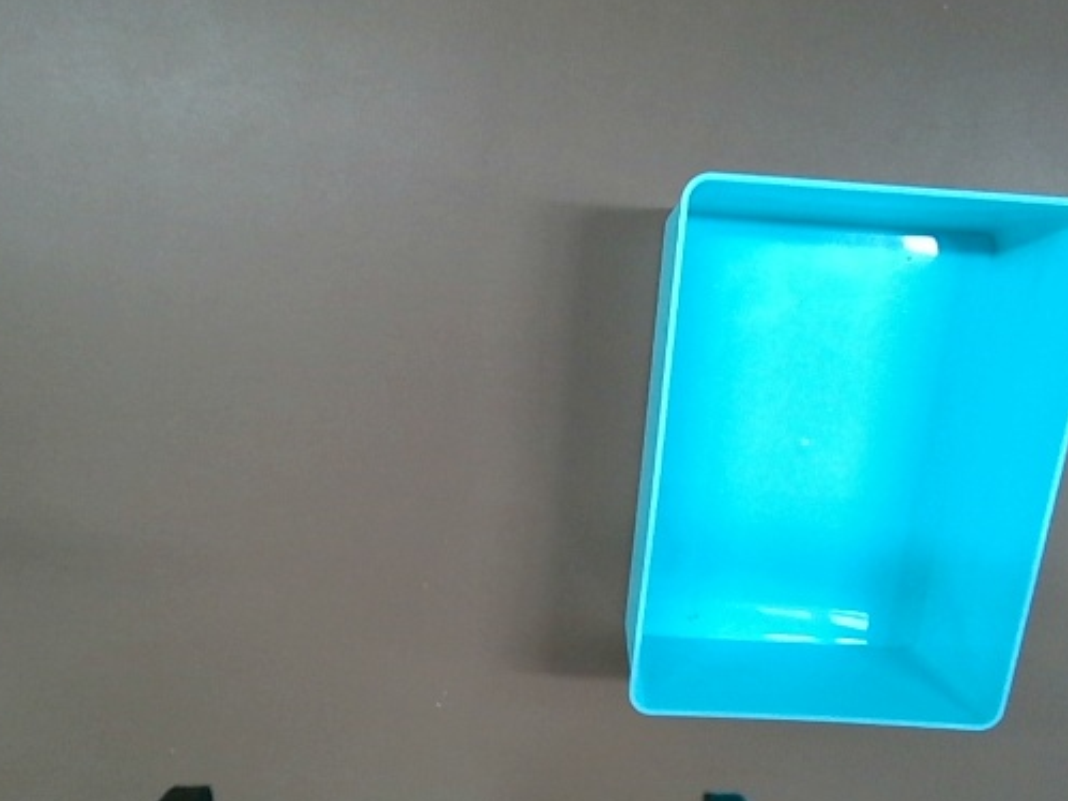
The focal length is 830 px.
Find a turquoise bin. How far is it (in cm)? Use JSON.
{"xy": [874, 345], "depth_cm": 56.3}
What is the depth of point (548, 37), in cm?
51.4
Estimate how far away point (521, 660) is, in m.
0.624
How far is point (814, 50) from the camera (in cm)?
51.5
